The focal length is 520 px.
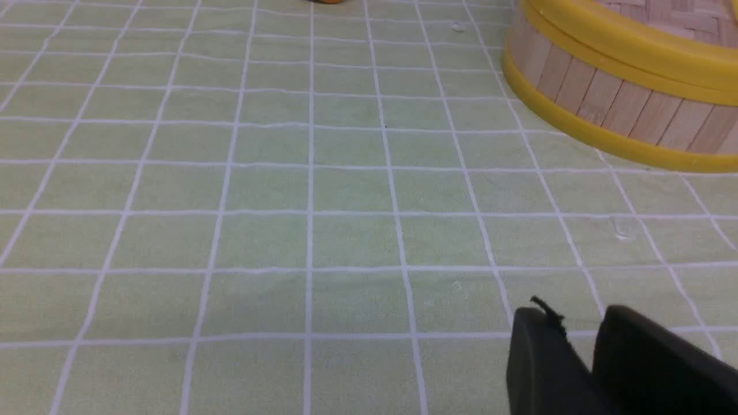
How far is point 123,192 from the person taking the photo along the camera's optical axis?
0.281 meters

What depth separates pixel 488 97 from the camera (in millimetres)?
388

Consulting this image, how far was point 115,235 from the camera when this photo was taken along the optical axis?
260mm

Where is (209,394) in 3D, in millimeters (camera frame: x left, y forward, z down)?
(65, 207, 72)

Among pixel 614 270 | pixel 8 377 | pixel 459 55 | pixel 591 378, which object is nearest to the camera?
pixel 591 378

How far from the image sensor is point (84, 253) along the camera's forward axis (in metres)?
0.250

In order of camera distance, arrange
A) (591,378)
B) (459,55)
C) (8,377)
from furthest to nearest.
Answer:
(459,55), (8,377), (591,378)

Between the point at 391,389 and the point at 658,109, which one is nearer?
the point at 391,389

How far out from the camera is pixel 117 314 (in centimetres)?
22.8

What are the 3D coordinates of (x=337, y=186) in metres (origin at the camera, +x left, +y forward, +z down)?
(0.020, 0.301, -0.016)

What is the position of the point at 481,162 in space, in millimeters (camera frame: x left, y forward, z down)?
(-69, 332, -33)

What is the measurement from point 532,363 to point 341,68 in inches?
13.21

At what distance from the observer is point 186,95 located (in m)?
0.351

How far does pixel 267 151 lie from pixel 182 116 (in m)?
0.065

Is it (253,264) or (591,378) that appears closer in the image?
(591,378)

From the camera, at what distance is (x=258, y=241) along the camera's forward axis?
0.266 meters

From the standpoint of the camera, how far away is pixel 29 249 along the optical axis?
9.79 inches

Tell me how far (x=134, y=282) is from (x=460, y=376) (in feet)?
0.503

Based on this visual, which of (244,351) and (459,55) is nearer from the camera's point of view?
(244,351)

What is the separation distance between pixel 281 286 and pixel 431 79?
0.735 ft

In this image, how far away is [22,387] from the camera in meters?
0.202

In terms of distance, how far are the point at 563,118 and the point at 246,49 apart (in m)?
0.241

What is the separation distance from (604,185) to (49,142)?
1.097 feet
